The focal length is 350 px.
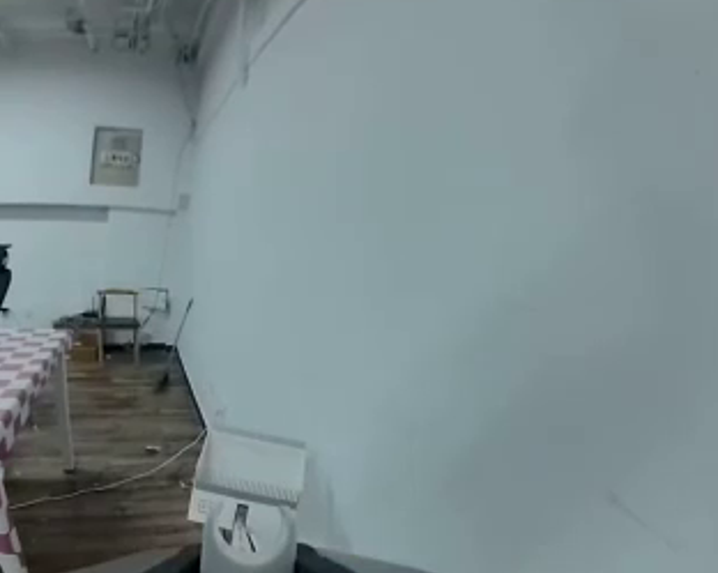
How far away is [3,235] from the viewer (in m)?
2.095

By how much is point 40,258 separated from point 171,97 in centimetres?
196.1

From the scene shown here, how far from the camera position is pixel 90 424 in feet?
5.109

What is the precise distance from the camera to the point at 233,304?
1.520 metres

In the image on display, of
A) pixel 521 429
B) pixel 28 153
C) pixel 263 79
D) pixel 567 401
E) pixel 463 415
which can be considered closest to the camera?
pixel 567 401

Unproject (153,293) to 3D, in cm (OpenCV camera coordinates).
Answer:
(-192.0, -1.0, 293.9)

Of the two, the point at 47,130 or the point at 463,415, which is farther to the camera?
the point at 47,130

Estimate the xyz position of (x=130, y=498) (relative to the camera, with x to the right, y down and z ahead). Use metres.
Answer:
(-0.993, 0.927, 1.121)

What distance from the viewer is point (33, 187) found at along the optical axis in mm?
2243

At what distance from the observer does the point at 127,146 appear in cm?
274.8

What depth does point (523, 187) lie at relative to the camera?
49.2 centimetres

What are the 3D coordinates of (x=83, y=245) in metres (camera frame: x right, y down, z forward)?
(-2.406, -0.516, 2.558)

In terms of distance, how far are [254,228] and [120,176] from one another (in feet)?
7.612

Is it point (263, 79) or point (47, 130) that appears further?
point (47, 130)

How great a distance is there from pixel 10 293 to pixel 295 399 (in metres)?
3.121

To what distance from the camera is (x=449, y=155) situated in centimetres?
60.6

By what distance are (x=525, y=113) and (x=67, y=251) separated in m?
3.411

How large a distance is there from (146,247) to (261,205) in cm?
224.7

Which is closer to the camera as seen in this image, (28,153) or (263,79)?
(263,79)

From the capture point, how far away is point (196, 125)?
291.8 centimetres

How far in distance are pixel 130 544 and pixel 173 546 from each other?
181mm

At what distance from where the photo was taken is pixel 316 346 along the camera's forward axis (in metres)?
0.883

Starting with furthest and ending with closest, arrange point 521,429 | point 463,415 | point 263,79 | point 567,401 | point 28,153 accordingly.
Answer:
point 28,153 → point 263,79 → point 463,415 → point 521,429 → point 567,401
